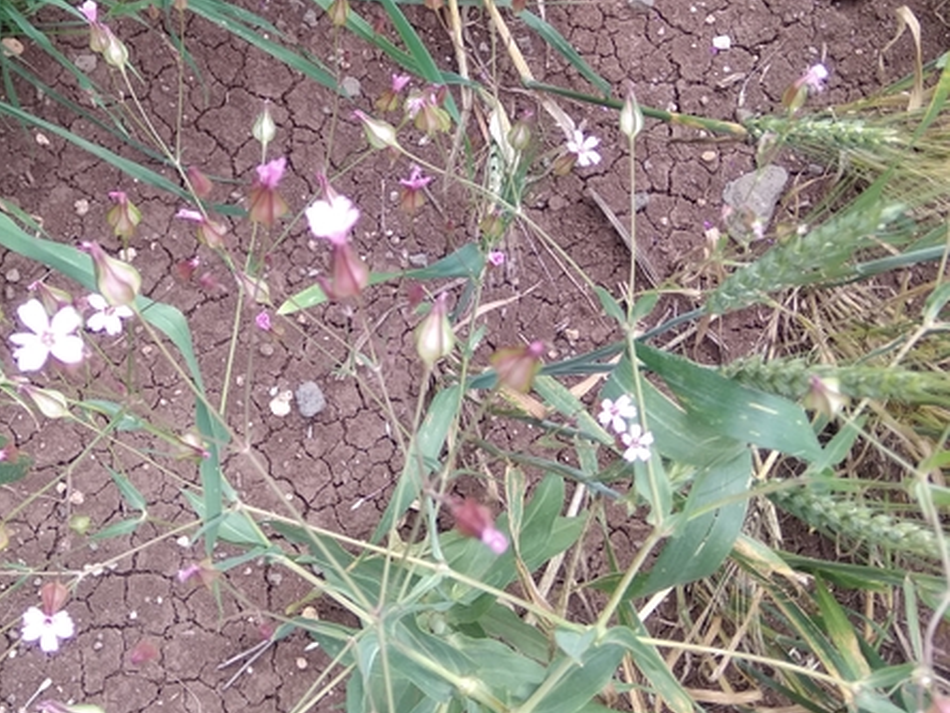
**How wide should I open the fingers to get around the wheat-like spike located at column 808, row 257 in millimeters? Roughly is fine. Number only.**
17

**From the camera, how far is the wheat-like spike located at column 808, row 257 in millimeters? Roughly is fine. Number only.**
472

